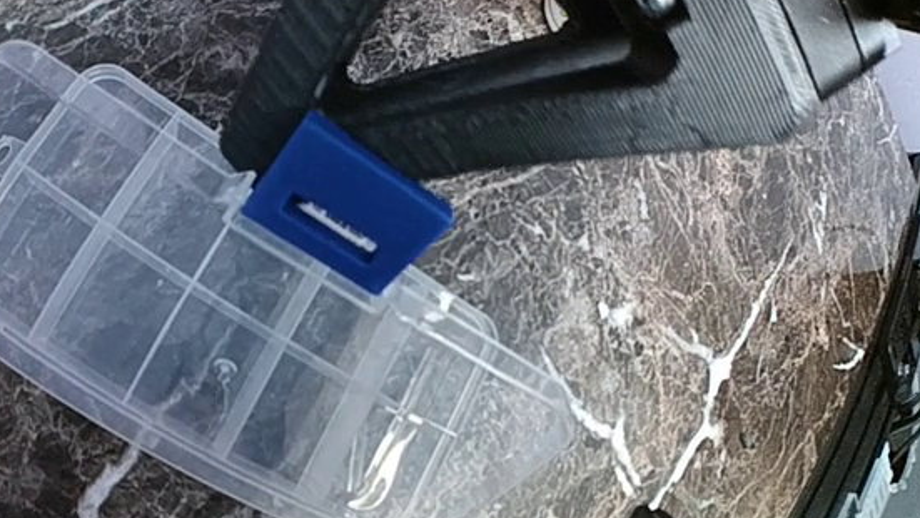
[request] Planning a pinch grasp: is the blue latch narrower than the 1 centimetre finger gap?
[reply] No.
